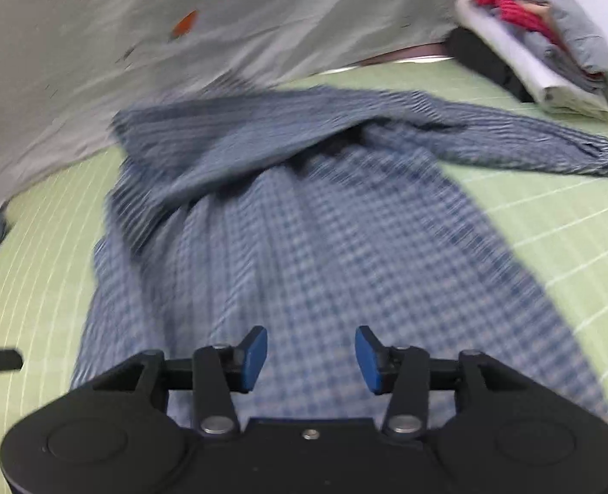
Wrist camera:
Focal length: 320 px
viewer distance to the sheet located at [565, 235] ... 231mm
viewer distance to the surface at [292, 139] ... 331mm
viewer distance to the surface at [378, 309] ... 222mm
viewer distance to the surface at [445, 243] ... 249mm
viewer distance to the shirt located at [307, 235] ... 272mm
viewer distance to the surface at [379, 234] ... 270mm
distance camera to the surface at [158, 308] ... 238mm
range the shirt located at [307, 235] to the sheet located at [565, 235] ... 250mm
